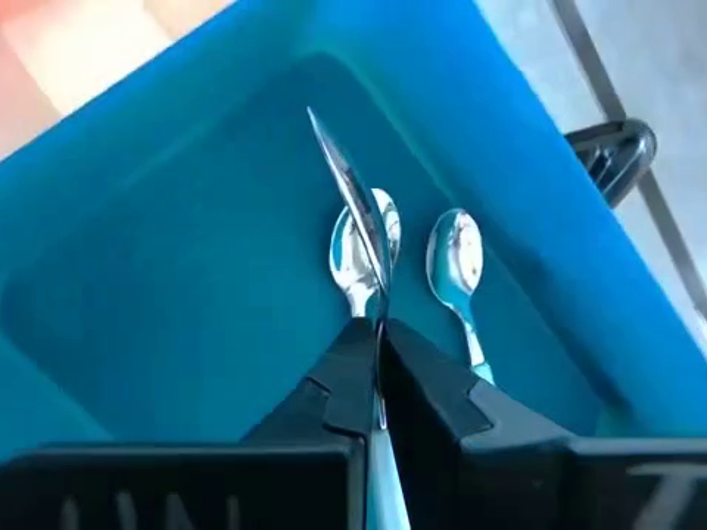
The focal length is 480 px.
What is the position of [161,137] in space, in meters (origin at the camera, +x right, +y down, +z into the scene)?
(-0.066, -0.044, 0.163)

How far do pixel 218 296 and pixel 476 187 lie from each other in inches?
4.51

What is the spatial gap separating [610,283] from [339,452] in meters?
0.19

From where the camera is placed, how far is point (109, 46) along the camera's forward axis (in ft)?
0.57

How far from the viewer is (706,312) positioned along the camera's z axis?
160.8cm

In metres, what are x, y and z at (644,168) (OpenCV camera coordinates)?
(0.129, -0.043, 0.214)

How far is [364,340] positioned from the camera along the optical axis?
9.2cm

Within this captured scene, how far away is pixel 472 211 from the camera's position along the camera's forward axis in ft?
0.70

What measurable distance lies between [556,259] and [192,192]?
0.15 m

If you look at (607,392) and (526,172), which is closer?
(526,172)

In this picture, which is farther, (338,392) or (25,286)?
(25,286)

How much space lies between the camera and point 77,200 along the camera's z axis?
0.507 feet

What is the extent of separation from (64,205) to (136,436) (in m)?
0.09

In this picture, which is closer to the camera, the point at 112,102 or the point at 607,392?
the point at 112,102

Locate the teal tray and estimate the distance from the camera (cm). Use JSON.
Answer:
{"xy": [137, 280], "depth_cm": 17.3}

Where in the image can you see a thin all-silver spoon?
(346, 192)

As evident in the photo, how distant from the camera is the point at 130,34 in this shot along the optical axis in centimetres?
17.5

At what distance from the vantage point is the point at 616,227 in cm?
17.1

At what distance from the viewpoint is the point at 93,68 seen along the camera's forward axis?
6.72 inches
